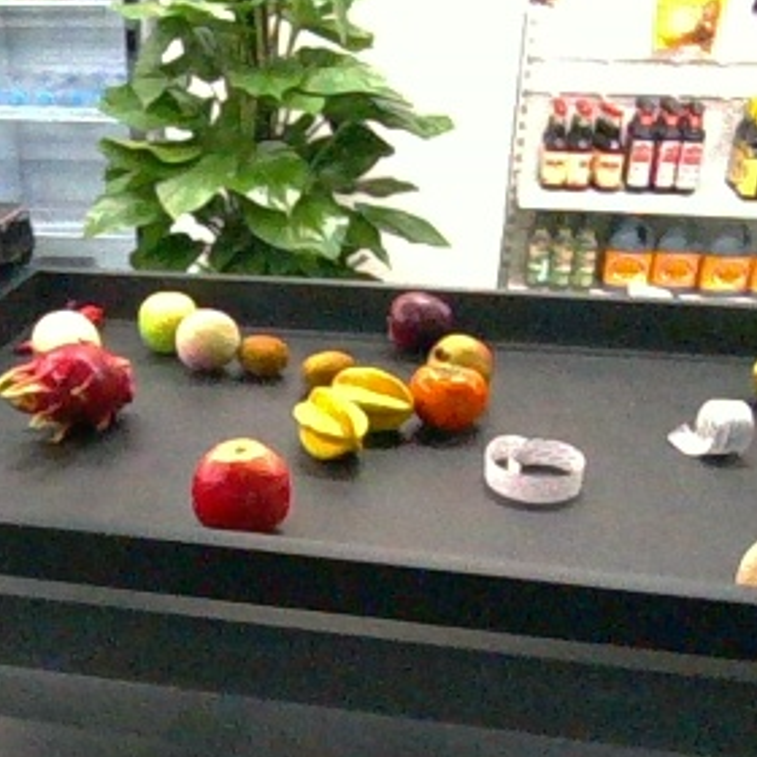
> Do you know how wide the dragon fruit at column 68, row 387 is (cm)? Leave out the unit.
10.7
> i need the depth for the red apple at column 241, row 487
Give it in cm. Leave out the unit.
99.4
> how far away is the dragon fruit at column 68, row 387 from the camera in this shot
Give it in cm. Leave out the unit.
118.2
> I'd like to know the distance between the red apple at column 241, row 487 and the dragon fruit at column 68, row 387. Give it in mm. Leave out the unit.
293
